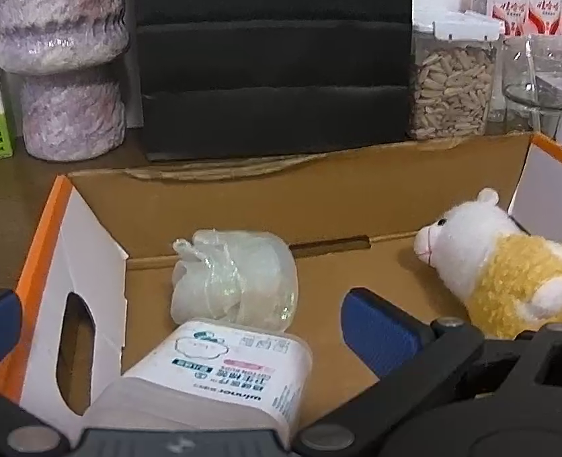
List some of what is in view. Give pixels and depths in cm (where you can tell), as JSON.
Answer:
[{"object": "yellow-and-white plush toy", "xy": [524, 277], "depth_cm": 22.0}, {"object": "orange-rimmed cardboard box", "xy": [66, 251], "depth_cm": 22.7}, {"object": "crumpled clear plastic wrap", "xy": [234, 281]}, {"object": "white cotton-ball tub", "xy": [228, 382], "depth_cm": 16.7}]

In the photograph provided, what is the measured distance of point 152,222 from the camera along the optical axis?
0.296m

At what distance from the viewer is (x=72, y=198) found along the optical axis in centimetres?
25.8

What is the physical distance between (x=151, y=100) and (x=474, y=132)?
1.104ft

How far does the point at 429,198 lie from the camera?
33.5cm

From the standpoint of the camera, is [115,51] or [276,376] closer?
[276,376]

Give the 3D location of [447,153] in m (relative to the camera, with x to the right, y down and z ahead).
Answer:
(0.112, -0.047, 0.320)

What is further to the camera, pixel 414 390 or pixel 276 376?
pixel 276 376

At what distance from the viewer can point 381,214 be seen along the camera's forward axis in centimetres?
33.2

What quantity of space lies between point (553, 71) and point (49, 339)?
1.816 ft

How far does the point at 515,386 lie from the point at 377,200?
0.255 meters

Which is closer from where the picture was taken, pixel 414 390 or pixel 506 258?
pixel 414 390

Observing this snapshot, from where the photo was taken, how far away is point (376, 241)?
34.0cm

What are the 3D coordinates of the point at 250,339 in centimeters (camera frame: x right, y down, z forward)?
(-1.1, 4.5, 20.1)

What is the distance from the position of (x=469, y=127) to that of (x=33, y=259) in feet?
1.480

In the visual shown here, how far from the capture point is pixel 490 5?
488 millimetres

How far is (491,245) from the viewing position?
0.808 ft

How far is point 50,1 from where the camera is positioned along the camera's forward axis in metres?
0.358
